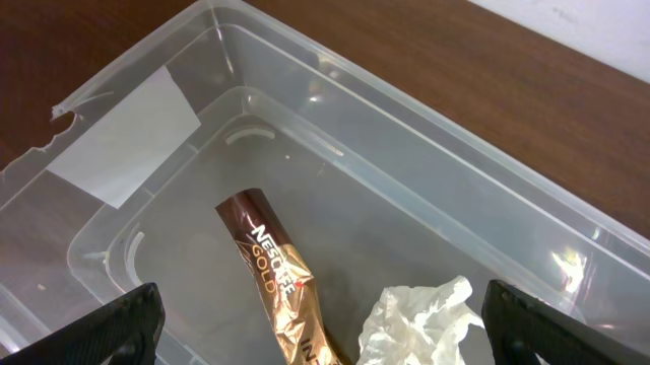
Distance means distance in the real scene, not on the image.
dist the spot at (453, 300) to the spot at (506, 297)? Reply in plain English.

distance from the spot at (453, 300) to the spot at (506, 297) is roughly 4.3in

At which pixel can you see the brown-gold wrapper, and how far away, in inches? Answer "can't see it" if you can't see it.

(279, 274), 8.2in

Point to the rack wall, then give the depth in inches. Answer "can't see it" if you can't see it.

can't see it

